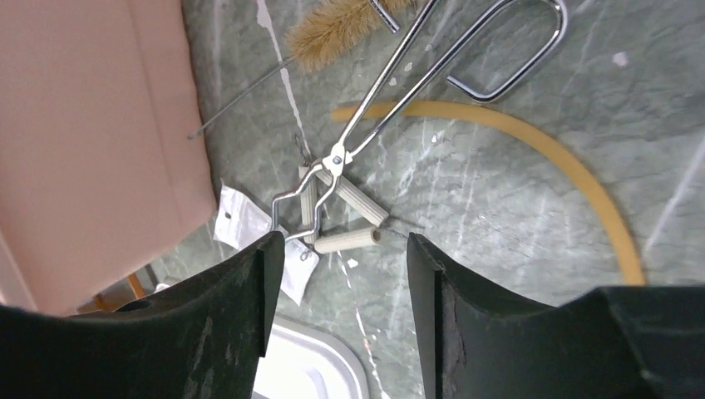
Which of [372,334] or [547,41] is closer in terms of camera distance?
[547,41]

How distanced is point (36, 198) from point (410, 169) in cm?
19.3

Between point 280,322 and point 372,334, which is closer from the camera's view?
point 372,334

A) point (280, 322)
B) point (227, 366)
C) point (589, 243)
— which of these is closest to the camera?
point (227, 366)

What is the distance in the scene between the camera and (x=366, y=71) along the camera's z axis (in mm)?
186

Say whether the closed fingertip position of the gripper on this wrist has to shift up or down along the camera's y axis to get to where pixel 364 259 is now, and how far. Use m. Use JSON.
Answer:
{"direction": "down", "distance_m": 0.022}

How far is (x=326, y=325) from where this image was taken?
28.4 cm

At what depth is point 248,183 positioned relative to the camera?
272 millimetres

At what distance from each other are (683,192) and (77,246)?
29.2 centimetres

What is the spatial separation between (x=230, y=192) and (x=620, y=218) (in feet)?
0.806

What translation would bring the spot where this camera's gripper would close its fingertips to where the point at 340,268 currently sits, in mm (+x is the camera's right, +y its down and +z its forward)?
(-7, 30, 102)

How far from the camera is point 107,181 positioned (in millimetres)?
212

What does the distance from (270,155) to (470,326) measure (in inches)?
8.05

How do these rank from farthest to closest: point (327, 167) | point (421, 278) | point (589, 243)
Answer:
point (327, 167) > point (589, 243) > point (421, 278)

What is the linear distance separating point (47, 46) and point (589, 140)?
252 millimetres

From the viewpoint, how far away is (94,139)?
0.664 ft

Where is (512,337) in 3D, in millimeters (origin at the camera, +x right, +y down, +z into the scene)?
(22, 20, 51)

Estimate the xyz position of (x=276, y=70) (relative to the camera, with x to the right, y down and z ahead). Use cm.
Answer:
(-5.0, -7.7, 21.8)

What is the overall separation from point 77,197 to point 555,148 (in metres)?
0.246

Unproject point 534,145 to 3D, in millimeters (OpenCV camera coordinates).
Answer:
(76, -23, 155)

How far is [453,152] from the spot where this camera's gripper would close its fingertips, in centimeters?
7.2

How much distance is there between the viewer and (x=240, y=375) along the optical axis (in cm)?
10.0

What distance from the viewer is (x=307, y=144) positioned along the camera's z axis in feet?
0.740

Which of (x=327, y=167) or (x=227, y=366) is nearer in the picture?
(x=227, y=366)

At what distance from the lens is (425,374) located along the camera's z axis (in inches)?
4.39

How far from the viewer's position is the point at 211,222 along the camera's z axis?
32.2 centimetres

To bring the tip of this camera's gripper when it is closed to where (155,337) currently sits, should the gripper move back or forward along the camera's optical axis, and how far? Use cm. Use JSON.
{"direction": "back", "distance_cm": 9.2}
